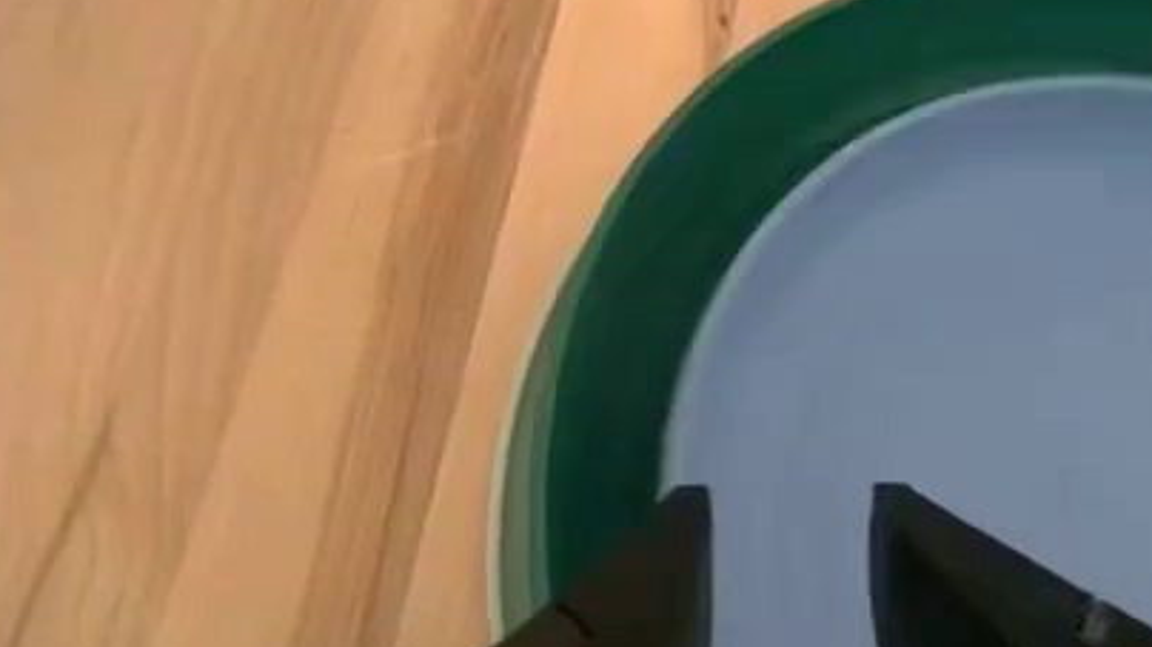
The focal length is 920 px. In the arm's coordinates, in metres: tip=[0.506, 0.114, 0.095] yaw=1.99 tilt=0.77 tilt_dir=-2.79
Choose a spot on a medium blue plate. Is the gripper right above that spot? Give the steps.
Medium blue plate: pixel (1150, 386)
Where the gripper would land: (716, 628)
Gap right in the image ≈ 0.100 m
Gap up in the image ≈ 0.054 m
Image right, in the arm's axes = (cos(yaw), sin(yaw)) = (cos(1.99), sin(1.99)) = (-0.407, 0.913)
Image up, in the arm's axes = (-sin(yaw), cos(yaw)) = (-0.913, -0.407)
Move = gap right × image right + gap up × image up = 0.100 × (-0.407, 0.913) + 0.054 × (-0.913, -0.407) = (-0.090, 0.069) m
Target = tip + move = (0.506, 0.114) + (-0.090, 0.069) = (0.416, 0.183) m
Length of the move = √((-0.090)² + 0.069²) = 0.113 m
Lined up (within 0.02 m)? 0.113 ≥ 0.02, so no
